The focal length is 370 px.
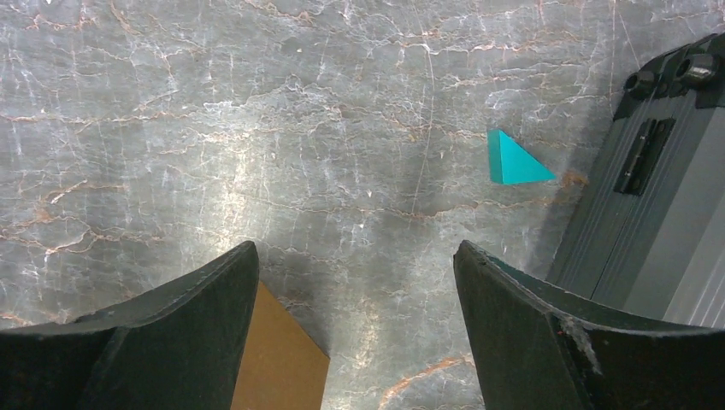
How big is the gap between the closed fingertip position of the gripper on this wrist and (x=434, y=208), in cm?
12.8

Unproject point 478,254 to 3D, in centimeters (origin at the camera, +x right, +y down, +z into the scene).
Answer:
(4.0, 1.6, 12.5)

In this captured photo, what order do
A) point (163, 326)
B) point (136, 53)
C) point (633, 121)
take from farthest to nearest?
point (136, 53) > point (633, 121) > point (163, 326)

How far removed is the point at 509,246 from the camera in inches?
10.50

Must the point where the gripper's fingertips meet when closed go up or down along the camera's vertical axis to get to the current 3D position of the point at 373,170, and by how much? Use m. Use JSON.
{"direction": "up", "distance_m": 0.042}

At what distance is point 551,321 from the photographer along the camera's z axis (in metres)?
0.07

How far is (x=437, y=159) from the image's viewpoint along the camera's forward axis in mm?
260

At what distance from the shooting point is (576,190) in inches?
10.23

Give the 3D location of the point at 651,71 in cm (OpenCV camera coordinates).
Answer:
(17.4, -8.1, 21.9)

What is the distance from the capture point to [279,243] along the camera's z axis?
0.892ft

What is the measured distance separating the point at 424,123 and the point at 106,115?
0.23 metres

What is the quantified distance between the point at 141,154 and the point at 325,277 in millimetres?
160

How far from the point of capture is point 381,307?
276mm

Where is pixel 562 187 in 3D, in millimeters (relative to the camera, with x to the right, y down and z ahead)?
(143, -13, 260)

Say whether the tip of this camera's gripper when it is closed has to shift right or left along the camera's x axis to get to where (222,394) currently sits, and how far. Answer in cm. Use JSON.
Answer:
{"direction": "left", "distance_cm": 3.9}

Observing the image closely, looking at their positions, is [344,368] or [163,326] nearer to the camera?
[163,326]

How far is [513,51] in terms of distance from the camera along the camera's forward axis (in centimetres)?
24.8

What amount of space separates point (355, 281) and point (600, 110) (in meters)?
0.21

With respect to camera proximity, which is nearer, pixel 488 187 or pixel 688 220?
pixel 688 220

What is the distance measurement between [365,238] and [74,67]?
0.24m

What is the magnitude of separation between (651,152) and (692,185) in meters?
0.04

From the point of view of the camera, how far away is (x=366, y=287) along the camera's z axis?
274 millimetres

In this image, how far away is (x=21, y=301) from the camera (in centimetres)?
28.5

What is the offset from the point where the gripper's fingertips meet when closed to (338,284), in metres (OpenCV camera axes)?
(-0.014, 0.042, 0.125)

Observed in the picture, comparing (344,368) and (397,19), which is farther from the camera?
(344,368)

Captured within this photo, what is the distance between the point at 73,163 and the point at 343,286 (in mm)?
217

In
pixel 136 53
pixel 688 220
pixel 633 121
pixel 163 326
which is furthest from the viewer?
pixel 136 53
